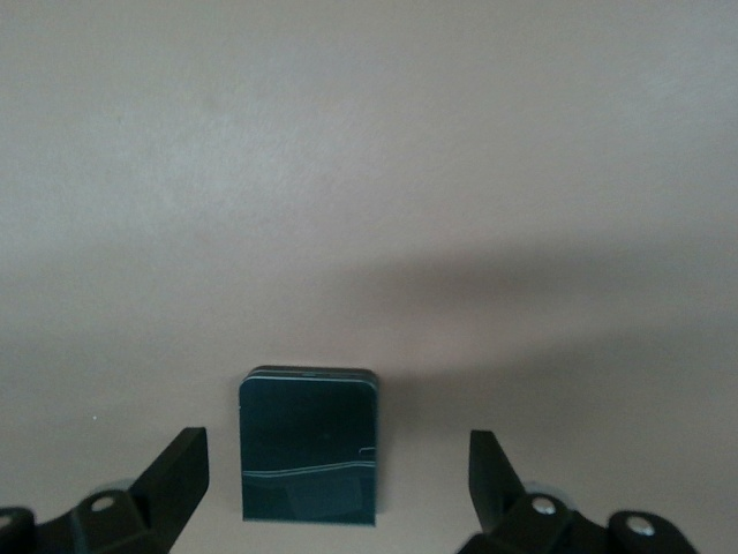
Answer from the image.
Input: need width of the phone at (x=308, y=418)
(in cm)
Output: 7.0 centimetres
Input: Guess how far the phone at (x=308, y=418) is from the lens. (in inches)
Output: 9.0 inches
